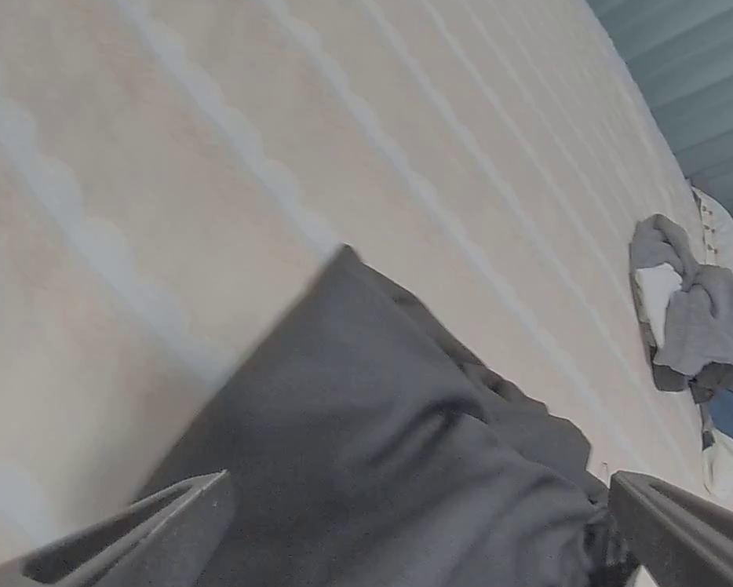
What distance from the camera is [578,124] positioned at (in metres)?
0.446

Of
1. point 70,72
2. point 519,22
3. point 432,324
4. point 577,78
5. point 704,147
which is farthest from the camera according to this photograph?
point 704,147

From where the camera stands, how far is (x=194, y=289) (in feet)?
0.481

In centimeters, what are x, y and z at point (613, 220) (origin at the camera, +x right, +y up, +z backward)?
(30.0, 9.0, -43.8)

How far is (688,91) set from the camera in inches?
42.08

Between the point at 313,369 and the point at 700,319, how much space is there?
1.455 feet

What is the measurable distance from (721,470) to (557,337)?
0.533m

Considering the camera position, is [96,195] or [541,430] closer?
[96,195]

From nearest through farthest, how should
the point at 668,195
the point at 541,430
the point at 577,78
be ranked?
1. the point at 541,430
2. the point at 577,78
3. the point at 668,195

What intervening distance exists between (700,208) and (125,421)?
4.856 feet

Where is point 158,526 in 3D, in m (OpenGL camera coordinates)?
(-0.039, -0.043, -0.067)

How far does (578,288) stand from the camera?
32.9 centimetres

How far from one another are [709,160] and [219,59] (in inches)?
70.45

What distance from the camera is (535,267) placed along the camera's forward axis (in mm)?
291

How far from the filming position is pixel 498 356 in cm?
24.1

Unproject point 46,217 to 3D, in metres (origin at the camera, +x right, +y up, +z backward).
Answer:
(-0.109, 0.025, -0.120)

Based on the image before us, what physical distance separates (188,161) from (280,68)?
0.076m

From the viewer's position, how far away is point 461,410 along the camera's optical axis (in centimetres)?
19.1

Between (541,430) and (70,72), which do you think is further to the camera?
(541,430)

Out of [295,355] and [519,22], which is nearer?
[295,355]

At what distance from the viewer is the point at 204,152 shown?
0.524 ft

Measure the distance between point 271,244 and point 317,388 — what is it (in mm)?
62

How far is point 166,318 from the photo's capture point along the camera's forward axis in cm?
13.8
